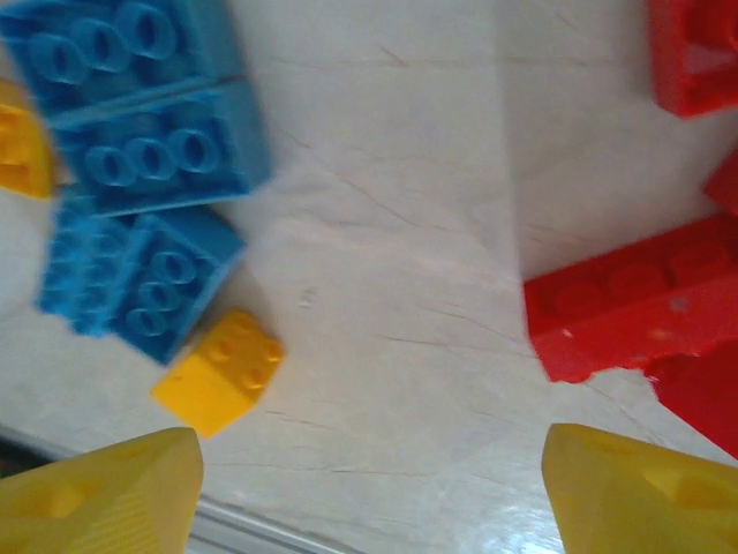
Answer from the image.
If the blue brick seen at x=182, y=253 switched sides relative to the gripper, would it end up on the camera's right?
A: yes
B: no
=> A
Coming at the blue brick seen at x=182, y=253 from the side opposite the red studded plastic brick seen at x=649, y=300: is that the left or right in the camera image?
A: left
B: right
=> A
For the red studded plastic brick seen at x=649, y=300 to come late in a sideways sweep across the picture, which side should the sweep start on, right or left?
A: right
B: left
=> B
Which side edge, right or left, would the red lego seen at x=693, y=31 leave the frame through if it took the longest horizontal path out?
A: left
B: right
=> A
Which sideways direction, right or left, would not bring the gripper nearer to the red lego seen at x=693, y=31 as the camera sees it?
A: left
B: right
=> A
